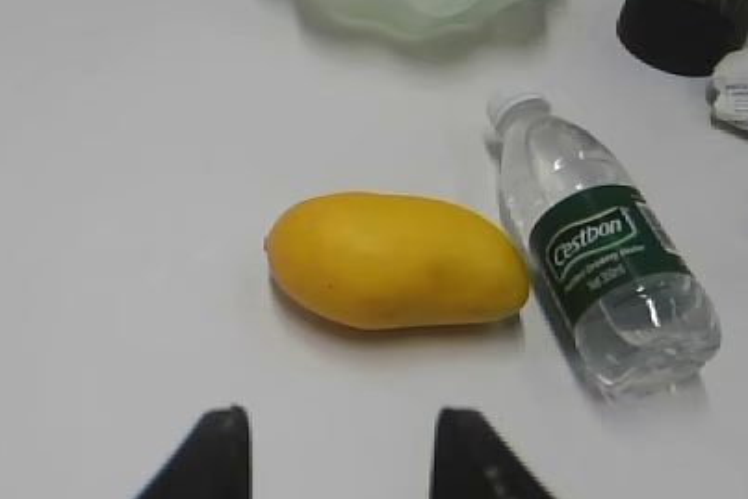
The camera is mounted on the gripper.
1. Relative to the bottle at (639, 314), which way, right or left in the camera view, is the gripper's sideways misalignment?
left
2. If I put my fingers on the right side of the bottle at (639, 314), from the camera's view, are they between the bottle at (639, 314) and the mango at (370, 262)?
no
